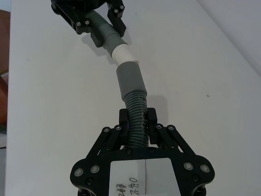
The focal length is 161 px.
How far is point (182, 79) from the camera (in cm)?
32.1
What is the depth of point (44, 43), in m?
0.35
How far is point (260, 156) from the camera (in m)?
0.26
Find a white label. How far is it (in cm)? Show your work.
Position in the image: (145, 179)
Edge pixels: (110, 177), (175, 177)
Size in pixels = 175 - 110 = 65 px
Actual size ≈ 4.1 cm
Depth = focal length × actual size / size in pixels = 161 × 4.1 / 65 = 10.2 cm
